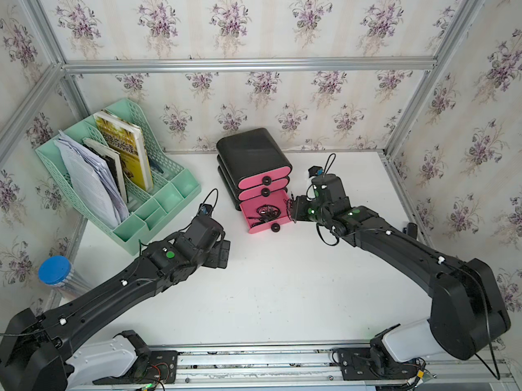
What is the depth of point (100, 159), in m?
0.806
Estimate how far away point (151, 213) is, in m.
0.976
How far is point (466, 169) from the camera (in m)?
0.887
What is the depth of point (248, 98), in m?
1.094
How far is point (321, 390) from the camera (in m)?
0.723
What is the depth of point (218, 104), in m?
1.112
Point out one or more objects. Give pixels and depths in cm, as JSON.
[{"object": "pink top drawer", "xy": [249, 182], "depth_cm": 93.0}, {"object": "aluminium front rail", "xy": [289, 383], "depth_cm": 73.2}, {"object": "black white notebook", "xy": [112, 158], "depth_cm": 92.1}, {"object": "green desk organizer", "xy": [117, 170], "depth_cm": 95.4}, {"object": "blue lid container", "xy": [61, 275], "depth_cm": 70.2}, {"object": "black drawer cabinet", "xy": [242, 154], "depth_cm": 99.7}]
